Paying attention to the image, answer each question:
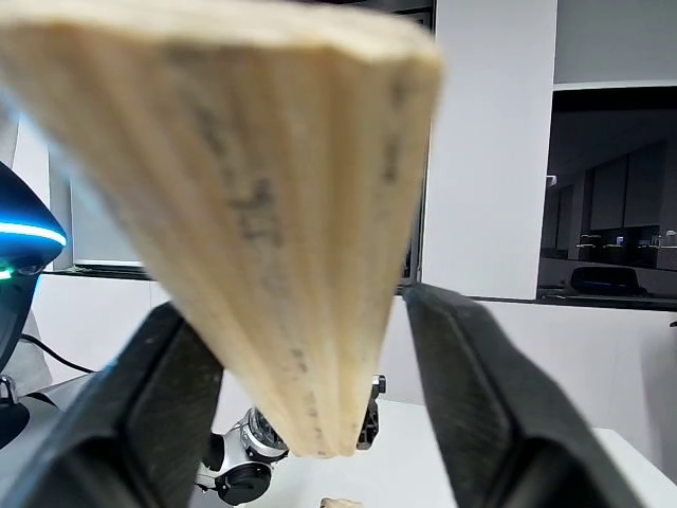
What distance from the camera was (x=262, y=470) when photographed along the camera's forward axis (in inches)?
15.58

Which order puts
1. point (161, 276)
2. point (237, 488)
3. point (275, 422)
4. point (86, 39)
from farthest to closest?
point (237, 488), point (275, 422), point (161, 276), point (86, 39)

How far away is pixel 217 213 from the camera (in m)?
0.051

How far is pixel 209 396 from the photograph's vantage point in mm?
77

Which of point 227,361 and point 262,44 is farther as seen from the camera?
point 227,361

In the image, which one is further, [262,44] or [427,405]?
[427,405]

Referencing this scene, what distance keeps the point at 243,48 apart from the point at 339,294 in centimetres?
4.2

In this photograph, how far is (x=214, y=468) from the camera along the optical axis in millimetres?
392

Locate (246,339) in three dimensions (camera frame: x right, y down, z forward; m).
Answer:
(-0.018, 0.014, 0.071)

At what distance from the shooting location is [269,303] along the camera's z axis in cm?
6.3

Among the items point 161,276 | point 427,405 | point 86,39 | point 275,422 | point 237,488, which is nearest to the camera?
point 86,39

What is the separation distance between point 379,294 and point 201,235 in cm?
3.6

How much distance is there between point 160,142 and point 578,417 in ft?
0.252

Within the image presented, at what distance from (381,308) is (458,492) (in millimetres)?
43

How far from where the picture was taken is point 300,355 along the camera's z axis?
7.5 centimetres

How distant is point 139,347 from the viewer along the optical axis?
6.2 centimetres

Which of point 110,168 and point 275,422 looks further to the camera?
point 275,422

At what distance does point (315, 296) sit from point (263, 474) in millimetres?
418

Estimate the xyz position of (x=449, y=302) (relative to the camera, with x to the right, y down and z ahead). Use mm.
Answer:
(29, 7, 77)

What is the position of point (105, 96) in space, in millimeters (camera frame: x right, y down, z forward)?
(-30, -23, 42)

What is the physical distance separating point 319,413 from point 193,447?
0.041 metres

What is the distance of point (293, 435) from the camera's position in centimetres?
11.5

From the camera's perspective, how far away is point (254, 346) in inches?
2.85
